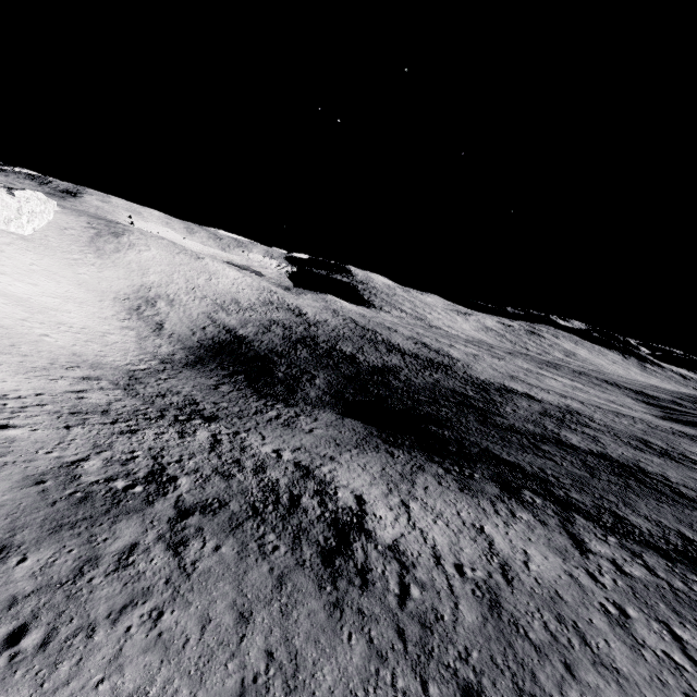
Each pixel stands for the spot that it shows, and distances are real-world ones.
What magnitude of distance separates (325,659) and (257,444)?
1818 centimetres

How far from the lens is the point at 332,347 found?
77.7 m

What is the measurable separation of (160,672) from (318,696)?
3.74 metres

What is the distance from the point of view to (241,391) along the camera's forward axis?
45.0 m

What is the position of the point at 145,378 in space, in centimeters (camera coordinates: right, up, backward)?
(-2441, -360, -4188)

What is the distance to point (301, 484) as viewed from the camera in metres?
20.5

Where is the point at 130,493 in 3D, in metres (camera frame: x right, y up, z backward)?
(-9.56, -6.37, -15.27)

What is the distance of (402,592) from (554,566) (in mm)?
8885

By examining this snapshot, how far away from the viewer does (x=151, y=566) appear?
1126 cm

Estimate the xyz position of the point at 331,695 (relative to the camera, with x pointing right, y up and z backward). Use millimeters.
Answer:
(-410, -8421, -8461)

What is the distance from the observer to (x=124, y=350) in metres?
51.4

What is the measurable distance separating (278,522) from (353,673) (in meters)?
7.36

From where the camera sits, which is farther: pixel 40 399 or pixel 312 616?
pixel 40 399

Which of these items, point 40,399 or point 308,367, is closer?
point 40,399

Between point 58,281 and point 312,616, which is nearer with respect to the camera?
point 312,616

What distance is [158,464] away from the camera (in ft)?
62.1

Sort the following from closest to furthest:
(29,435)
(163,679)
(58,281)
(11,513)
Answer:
1. (163,679)
2. (11,513)
3. (29,435)
4. (58,281)

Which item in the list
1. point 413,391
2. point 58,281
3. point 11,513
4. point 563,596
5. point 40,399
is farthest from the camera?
point 58,281

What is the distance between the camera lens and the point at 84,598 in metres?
9.50

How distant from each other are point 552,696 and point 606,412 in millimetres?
72570

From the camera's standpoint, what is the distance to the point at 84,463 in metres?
17.0

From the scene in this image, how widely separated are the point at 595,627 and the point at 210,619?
1367 centimetres

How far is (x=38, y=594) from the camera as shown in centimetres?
930
